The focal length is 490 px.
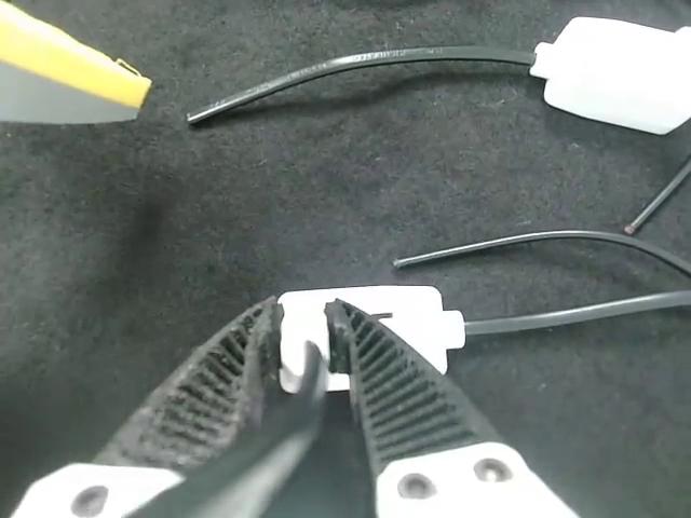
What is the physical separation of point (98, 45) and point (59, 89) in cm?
8.6

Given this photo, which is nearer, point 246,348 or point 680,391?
point 246,348

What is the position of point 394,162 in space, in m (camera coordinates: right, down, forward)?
(0.020, -0.032, 0.174)

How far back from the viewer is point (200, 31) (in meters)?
0.18

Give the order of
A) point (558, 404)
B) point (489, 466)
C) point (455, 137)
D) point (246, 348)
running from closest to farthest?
1. point (489, 466)
2. point (246, 348)
3. point (558, 404)
4. point (455, 137)

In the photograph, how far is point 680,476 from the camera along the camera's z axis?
0.501 ft

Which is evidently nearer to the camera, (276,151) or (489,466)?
(489,466)

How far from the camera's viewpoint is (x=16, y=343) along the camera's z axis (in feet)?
0.51

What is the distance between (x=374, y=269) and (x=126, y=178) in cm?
9.0

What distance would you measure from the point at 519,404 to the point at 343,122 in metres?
0.11

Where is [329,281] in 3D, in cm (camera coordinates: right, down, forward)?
(-0.3, 1.0, 16.3)

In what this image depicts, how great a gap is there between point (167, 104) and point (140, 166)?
1.00 inches

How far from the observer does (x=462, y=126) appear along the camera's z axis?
0.585ft

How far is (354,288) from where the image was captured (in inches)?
6.40

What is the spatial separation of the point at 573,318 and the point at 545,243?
1.05 inches

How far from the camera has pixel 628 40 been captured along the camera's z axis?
0.540ft

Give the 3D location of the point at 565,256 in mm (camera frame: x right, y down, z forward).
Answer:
(77, 2, 169)

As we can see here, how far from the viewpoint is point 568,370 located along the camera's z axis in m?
0.16

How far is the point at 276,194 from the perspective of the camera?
0.556ft

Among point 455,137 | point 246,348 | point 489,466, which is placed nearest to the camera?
point 489,466

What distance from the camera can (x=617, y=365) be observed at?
0.16m

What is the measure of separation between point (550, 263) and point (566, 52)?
74 mm
